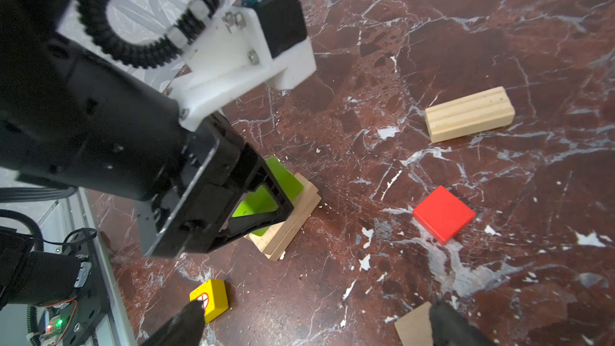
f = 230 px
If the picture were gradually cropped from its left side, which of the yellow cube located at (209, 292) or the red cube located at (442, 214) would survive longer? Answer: The red cube
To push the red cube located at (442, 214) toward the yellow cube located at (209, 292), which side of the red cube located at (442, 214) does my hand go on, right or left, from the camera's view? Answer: Right
